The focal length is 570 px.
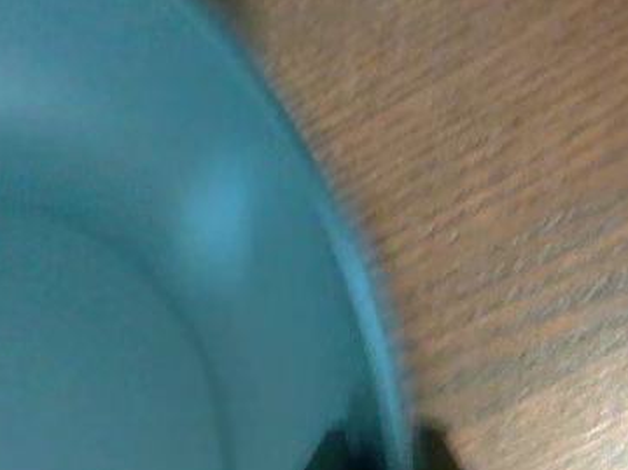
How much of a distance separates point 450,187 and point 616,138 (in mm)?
34

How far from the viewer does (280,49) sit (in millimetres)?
123

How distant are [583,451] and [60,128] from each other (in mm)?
123

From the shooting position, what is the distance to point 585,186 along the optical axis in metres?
0.107

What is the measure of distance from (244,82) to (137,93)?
22 millimetres

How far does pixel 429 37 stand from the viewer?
0.383 ft

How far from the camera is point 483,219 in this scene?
0.362 ft

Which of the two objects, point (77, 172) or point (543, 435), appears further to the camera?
point (77, 172)

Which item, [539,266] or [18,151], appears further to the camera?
[18,151]

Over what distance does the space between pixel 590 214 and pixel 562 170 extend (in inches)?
0.40

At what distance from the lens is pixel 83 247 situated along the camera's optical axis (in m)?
0.125

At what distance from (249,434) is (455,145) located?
2.79 inches

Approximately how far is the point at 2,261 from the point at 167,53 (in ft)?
0.187

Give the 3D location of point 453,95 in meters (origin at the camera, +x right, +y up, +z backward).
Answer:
(0.029, 0.029, -0.114)

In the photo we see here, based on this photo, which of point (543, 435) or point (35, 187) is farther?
point (35, 187)

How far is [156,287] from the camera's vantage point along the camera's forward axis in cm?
12.0

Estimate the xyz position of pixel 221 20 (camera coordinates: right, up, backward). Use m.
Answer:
(-0.020, 0.047, -0.127)

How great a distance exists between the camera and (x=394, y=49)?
118 millimetres

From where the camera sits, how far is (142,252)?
0.121m

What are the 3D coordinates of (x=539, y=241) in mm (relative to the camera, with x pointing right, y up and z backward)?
(44, -1, -107)

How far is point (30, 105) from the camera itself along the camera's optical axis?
12.7 cm
